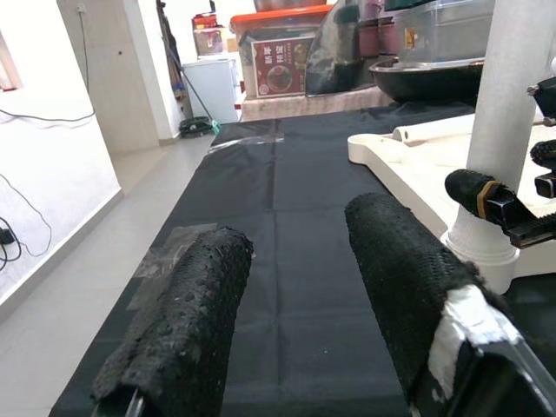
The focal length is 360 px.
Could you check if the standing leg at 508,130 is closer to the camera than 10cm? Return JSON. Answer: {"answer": false}
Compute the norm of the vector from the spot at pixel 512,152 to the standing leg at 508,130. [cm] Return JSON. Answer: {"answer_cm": 1.5}
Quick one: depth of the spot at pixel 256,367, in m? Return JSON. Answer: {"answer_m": 0.226}
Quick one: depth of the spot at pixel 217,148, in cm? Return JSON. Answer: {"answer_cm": 69.4}
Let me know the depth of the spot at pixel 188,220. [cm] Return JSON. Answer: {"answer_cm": 43.5}
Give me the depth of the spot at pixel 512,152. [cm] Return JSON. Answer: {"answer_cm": 22.6}
